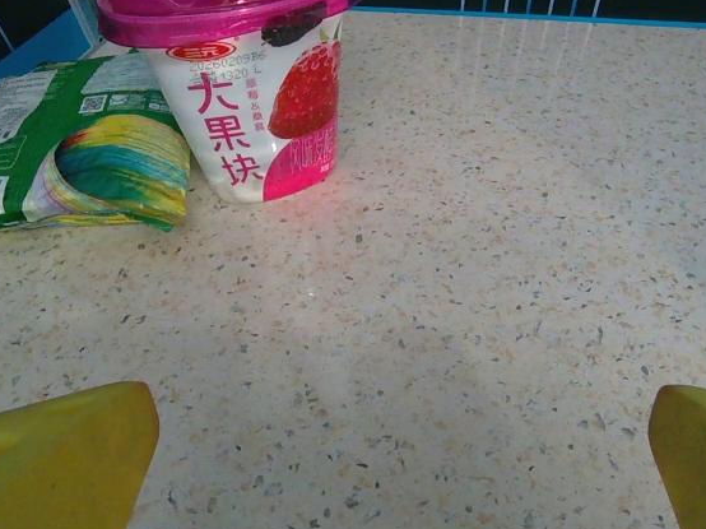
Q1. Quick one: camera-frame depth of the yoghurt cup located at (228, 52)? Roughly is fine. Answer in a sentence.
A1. Along the camera's viewing axis, the yoghurt cup located at (228, 52) is 18 centimeters out.

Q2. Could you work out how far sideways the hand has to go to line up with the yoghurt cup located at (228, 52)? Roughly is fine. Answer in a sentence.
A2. Centering the tool tip on the yoghurt cup located at (228, 52) calls for a sideways translation of 6 centimeters to the left.

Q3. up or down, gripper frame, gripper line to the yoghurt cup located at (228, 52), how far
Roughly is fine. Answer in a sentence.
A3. In the gripper's own frame, the yoghurt cup located at (228, 52)'s up/down displacement from the approach line is 5 centimeters up.

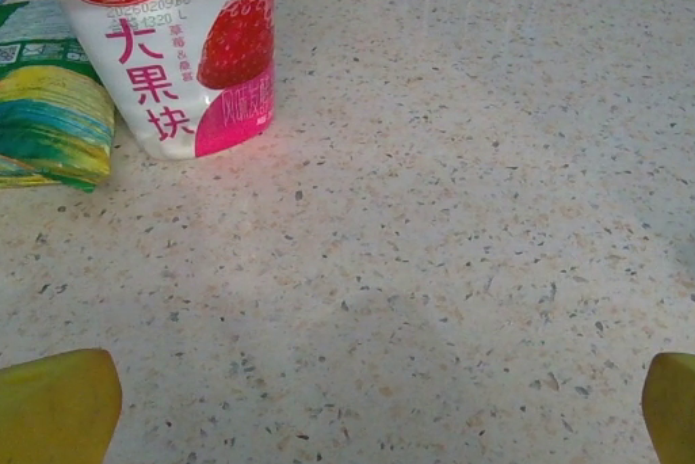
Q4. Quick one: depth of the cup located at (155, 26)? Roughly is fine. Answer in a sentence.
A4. Along the camera's viewing axis, the cup located at (155, 26) is 18 centimeters out.

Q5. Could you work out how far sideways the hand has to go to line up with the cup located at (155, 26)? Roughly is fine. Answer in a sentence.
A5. Centering the tool tip on the cup located at (155, 26) calls for a sideways translation of 8 centimeters to the left.

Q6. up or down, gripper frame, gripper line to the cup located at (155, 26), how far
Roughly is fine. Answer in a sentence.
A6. In the gripper's own frame, the cup located at (155, 26)'s up/down displacement from the approach line is 4 centimeters up.

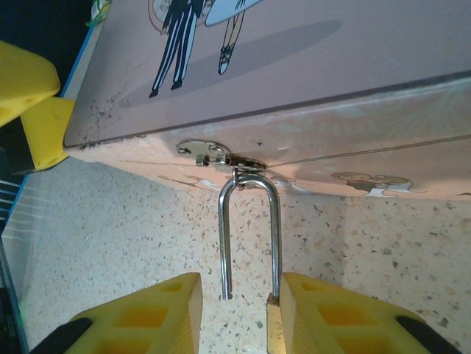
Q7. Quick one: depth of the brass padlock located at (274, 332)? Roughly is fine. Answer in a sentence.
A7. Along the camera's viewing axis, the brass padlock located at (274, 332) is 12 centimeters out.

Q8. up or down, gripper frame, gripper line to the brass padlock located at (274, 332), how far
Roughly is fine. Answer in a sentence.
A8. In the gripper's own frame, the brass padlock located at (274, 332)'s up/down displacement from the approach line is 4 centimeters down.

